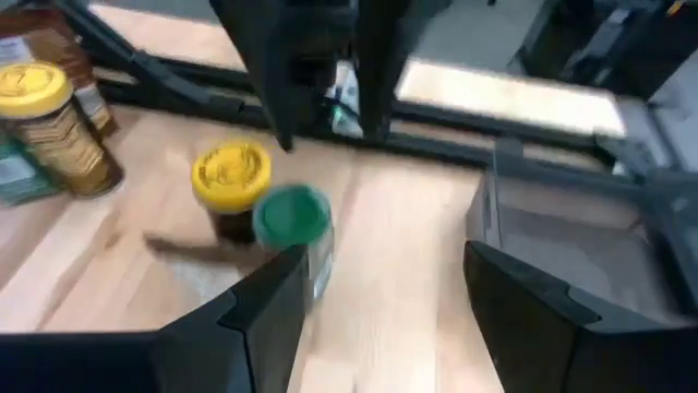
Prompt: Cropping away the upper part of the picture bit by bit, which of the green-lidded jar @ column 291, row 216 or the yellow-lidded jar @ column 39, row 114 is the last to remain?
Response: The green-lidded jar

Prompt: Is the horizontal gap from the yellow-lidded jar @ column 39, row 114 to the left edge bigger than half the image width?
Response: No

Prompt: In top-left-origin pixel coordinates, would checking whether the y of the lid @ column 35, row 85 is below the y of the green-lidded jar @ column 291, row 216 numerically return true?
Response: Yes

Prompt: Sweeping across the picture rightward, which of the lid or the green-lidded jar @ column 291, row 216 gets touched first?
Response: The lid

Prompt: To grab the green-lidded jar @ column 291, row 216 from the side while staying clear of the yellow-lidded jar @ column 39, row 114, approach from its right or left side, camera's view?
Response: Right

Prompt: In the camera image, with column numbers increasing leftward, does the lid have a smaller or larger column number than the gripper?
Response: Larger

